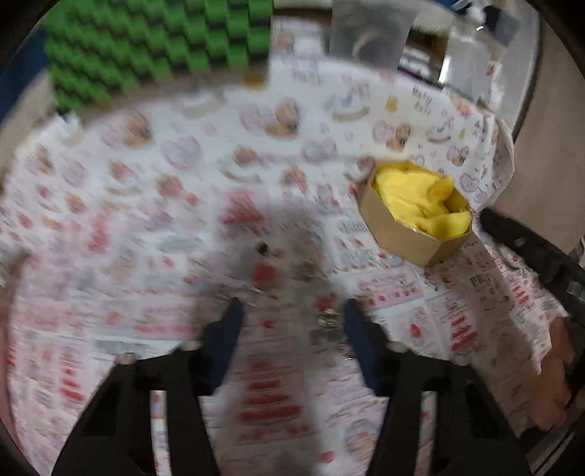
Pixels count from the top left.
The small dark bead at (261, 248) lies at roughly 8 in from the camera.
In the real scene, the spot at (307, 271) and the small dark bead at (261, 248) are separated by 2 in, point to point.
The distance from the camera to the spot at (117, 218) is 8 in.
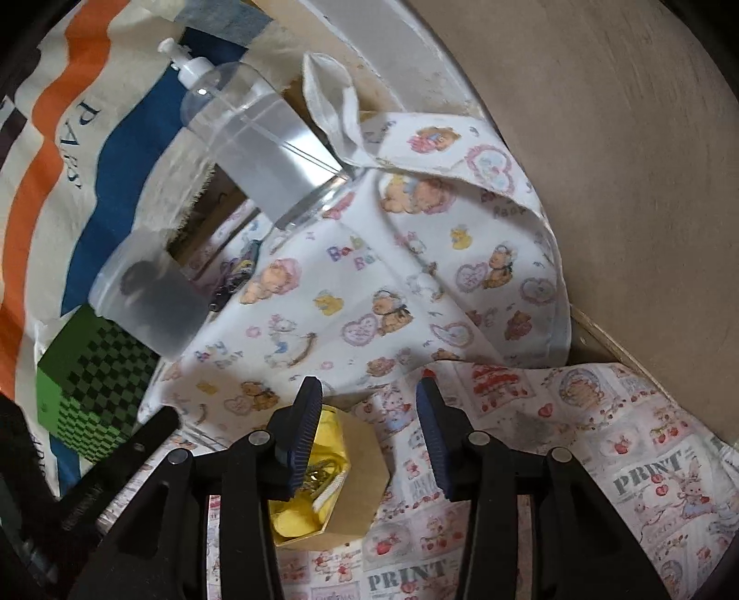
The hexagonal box at (350, 480) lies at roughly 6 in from the camera.
In the real scene, the spot at (531, 149) and the hexagonal box at (350, 480) are separated by 9 in, point to point.
The distance from the camera to the spot at (459, 189) is 6 in.
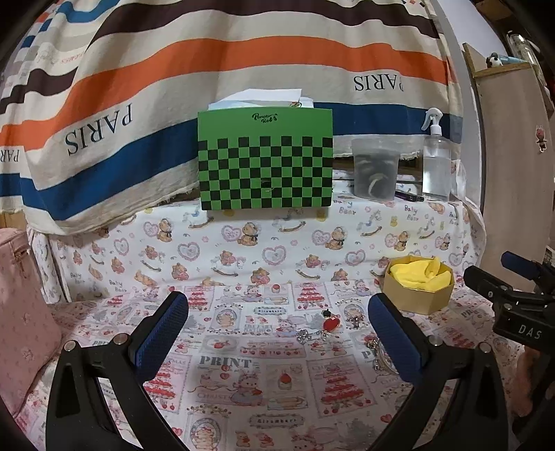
The red heart charm at (331, 324) lies at roughly 10 in from the camera.
In the real scene, the red heart charm at (331, 324) and the spot at (412, 315) are separated by 5 in, point to point.
The distance from the camera to the spot at (293, 205) is 11 in.
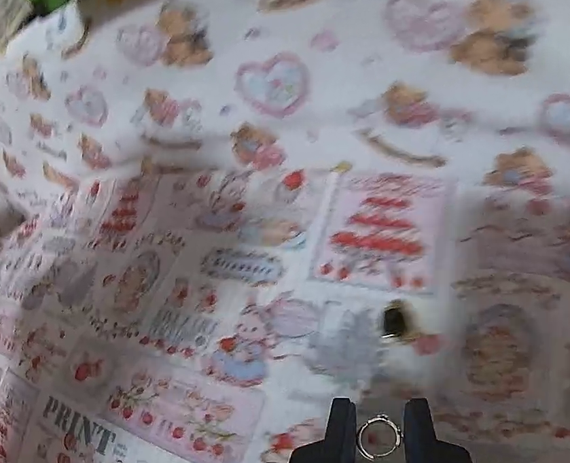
The small dark jewel at (396, 317) lies at roughly 6 in from the camera.
In the real scene, the spot at (64, 414) and the small dark jewel at (396, 317) are separated by 6 in, point to point.
The distance from the camera to the spot at (562, 106) is 5 in.
